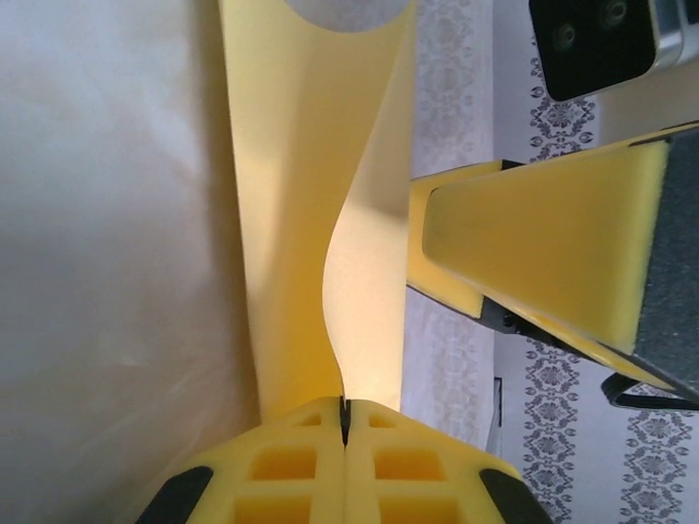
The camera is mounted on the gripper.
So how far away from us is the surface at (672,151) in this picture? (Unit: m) 0.068
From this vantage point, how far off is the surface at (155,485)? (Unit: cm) 7.4
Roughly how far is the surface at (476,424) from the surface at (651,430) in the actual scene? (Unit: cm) 33.0
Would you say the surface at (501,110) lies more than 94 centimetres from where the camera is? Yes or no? No
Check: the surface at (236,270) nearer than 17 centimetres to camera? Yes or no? Yes
